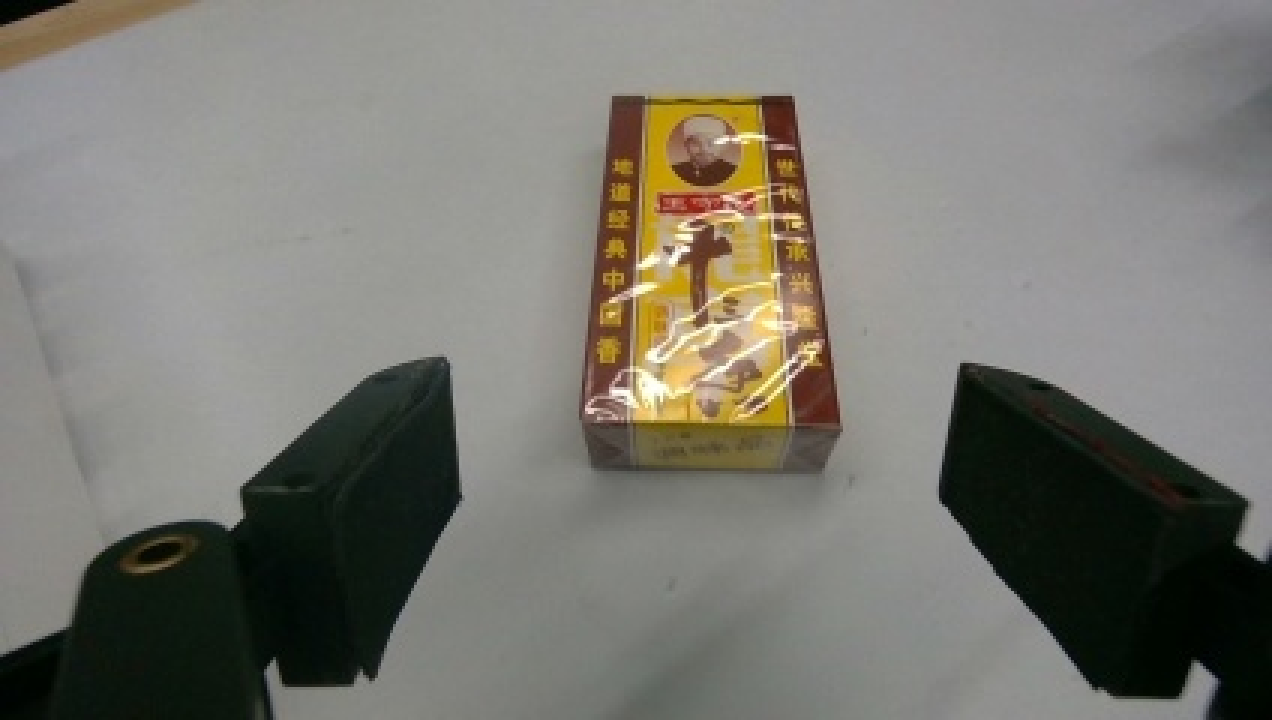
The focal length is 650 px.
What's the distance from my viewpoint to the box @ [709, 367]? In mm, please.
The box @ [709, 367] sits about 150 mm away.
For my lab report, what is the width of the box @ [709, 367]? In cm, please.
5.7 cm or so.
